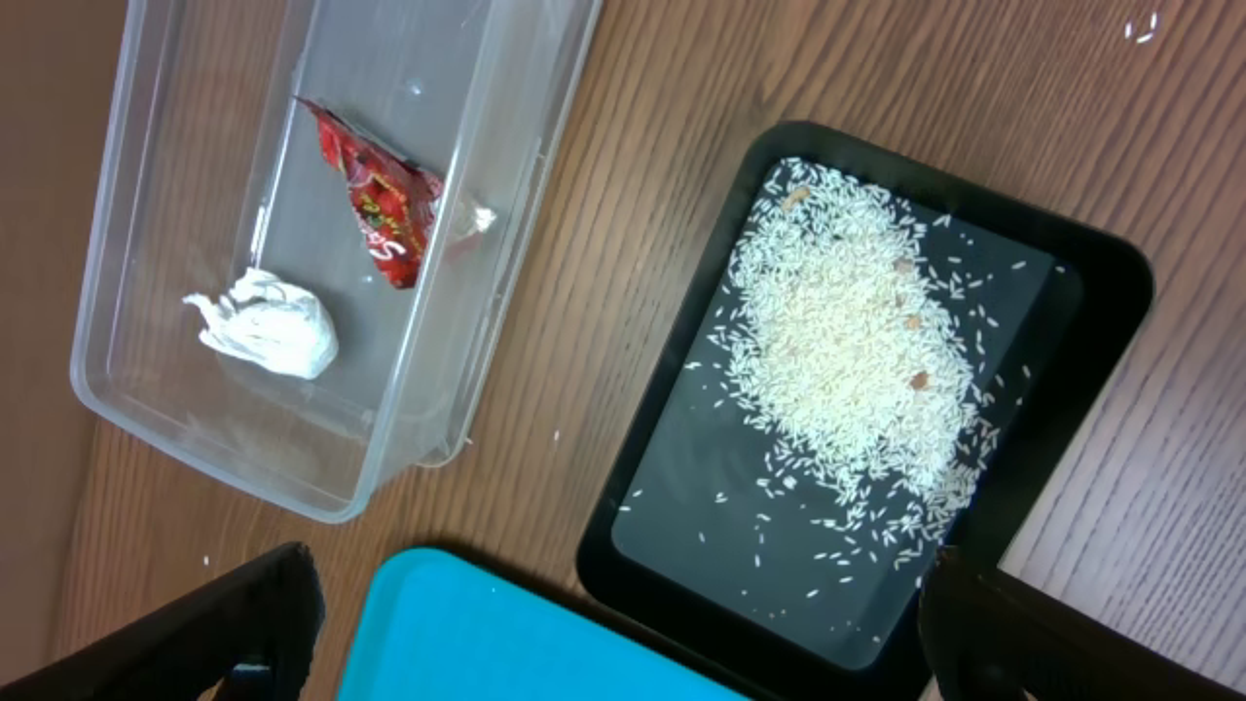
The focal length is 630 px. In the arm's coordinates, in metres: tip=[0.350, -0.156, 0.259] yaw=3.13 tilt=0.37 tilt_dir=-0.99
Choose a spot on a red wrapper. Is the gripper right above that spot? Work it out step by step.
Red wrapper: pixel (392, 185)
Spot straight below the gripper: (721, 352)
Gap right in the image ≈ -0.179 m
Gap up in the image ≈ 0.091 m
Image right, in the arm's axes = (cos(yaw), sin(yaw)) = (cos(3.13), sin(3.13)) = (-1.000, 0.012)
Image up, in the arm's axes = (-sin(yaw), cos(yaw)) = (-0.012, -1.000)
Move = gap right × image right + gap up × image up = -0.179 × (-1.000, 0.012) + 0.091 × (-0.012, -1.000) = (0.178, -0.093) m
Goal = tip + move = (0.350, -0.156) + (0.178, -0.093) = (0.528, -0.249) m
Distance to move = √(0.178² + (-0.093)²) = 0.201 m
Lined up (within 0.02 m)? 0.201 ≥ 0.02, so no
